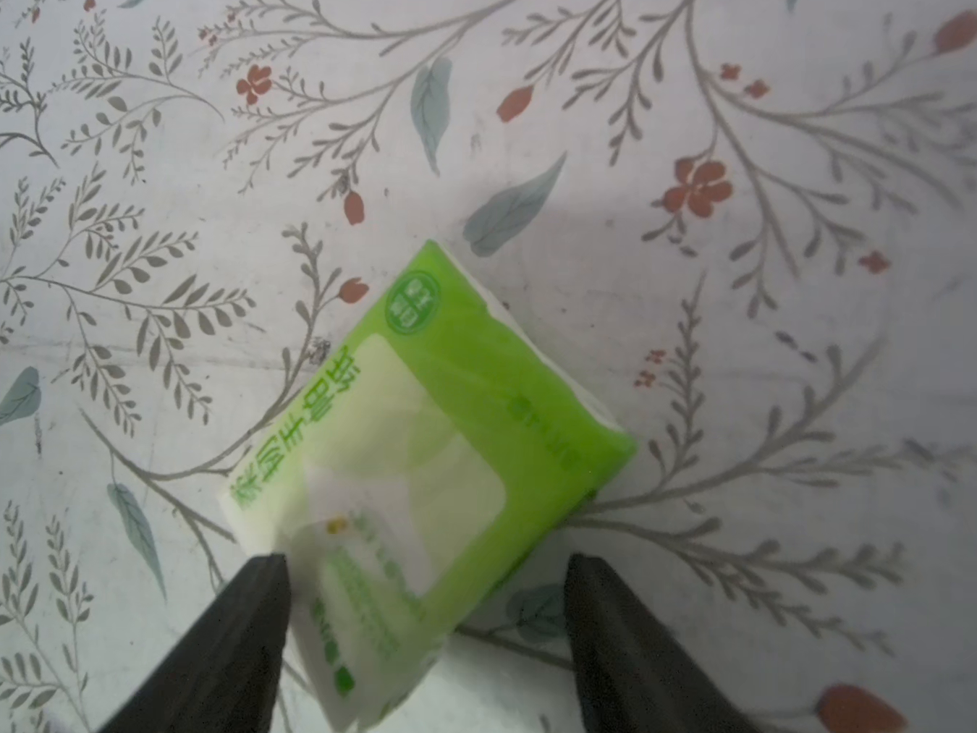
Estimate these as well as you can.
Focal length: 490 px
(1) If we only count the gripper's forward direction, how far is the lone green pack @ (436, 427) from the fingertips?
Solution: roughly 0.007 metres
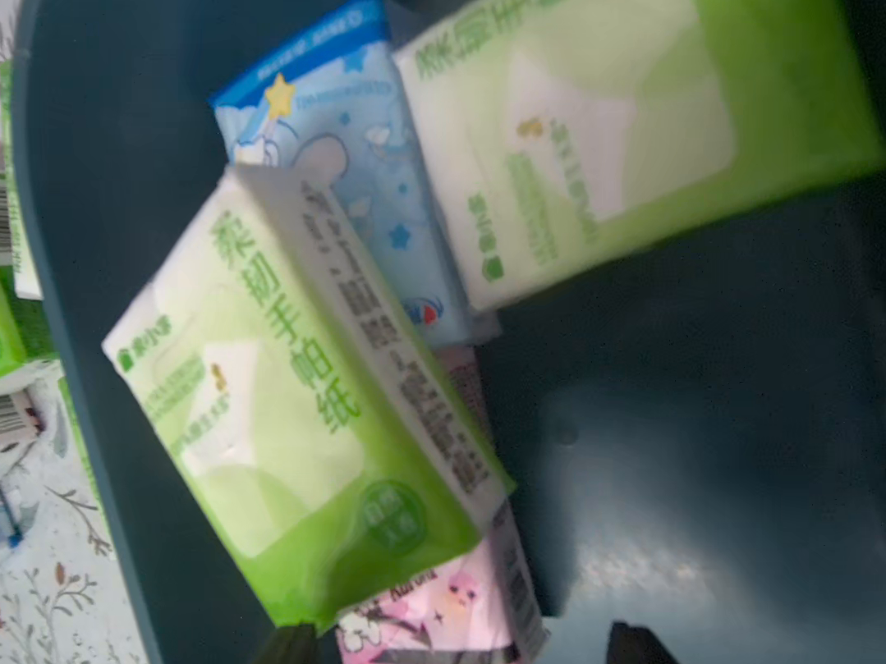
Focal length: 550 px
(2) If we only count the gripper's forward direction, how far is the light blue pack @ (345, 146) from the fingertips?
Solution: roughly 0.060 metres
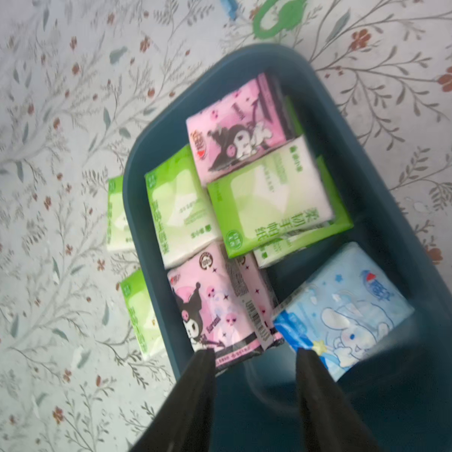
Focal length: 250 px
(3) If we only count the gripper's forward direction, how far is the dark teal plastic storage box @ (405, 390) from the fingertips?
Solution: roughly 0.037 metres
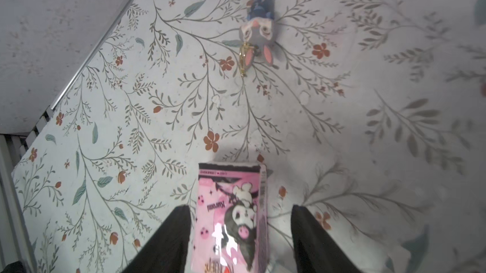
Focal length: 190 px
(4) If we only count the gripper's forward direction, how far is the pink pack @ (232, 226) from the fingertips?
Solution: roughly 0.023 metres
